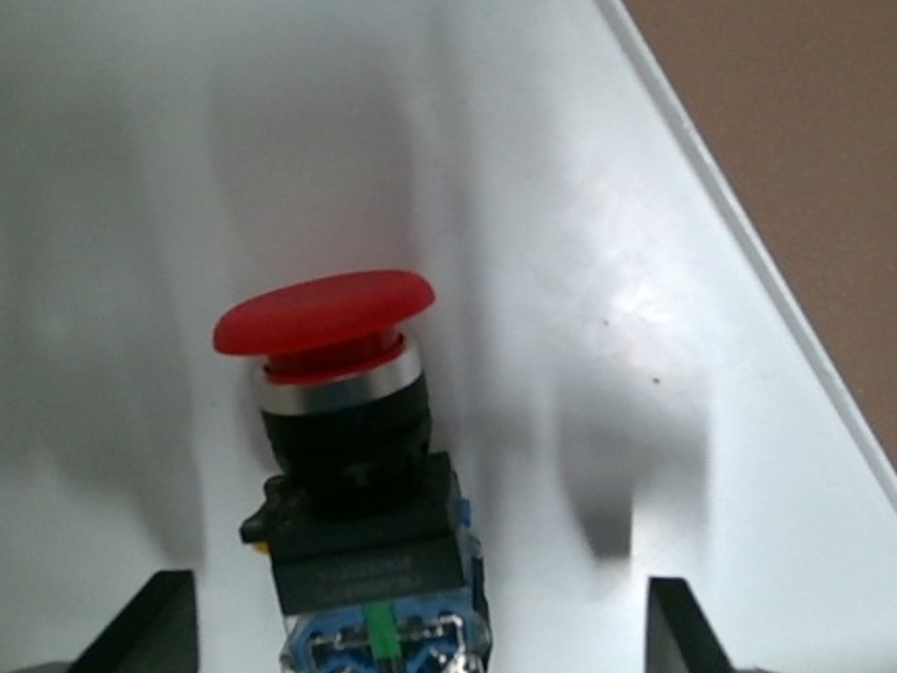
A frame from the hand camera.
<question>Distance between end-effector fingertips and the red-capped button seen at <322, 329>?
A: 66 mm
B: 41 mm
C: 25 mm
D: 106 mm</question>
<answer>A</answer>
